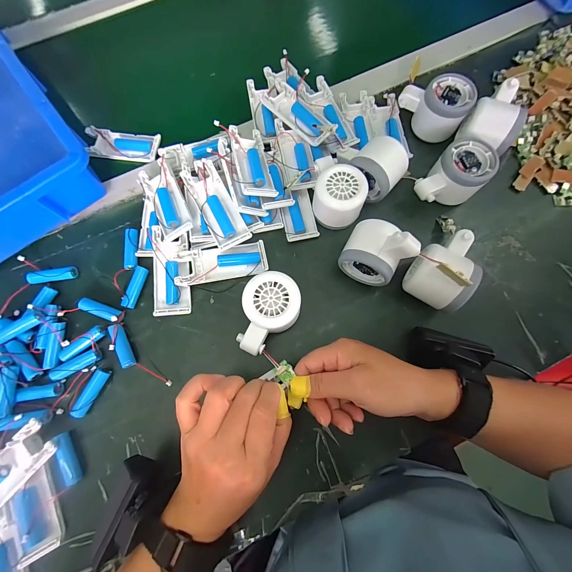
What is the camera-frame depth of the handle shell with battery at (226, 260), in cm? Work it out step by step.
Edges: (173, 278), (268, 264)
Real span across the view ≈ 11.3 cm
Apparent span = √((268 - 173)² + (278 - 264)²) = 96 px
Focal length ≈ 270 px
Depth = focal length · real span / apparent span = 270 · 11.3 / 96 = 31.8 cm
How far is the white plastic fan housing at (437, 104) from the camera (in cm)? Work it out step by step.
Edges: (398, 99), (477, 99)
Real span across the view ≈ 10.4 cm
Apparent span = 477 - 398 = 79 px
Depth = focal length · real span / apparent span = 270 · 10.4 / 79 = 35.5 cm
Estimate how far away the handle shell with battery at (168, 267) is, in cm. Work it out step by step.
Edges: (158, 225), (159, 316)
Real span across the view ≈ 10.6 cm
Apparent span = √((159 - 158)² + (316 - 225)²) = 91 px
Depth = focal length · real span / apparent span = 270 · 10.6 / 91 = 31.5 cm
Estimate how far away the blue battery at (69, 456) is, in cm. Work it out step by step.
Edges: (58, 434), (75, 484)
Real span across the view ≈ 5.2 cm
Apparent span = √((75 - 58)² + (484 - 434)²) = 53 px
Depth = focal length · real span / apparent span = 270 · 5.2 / 53 = 26.5 cm
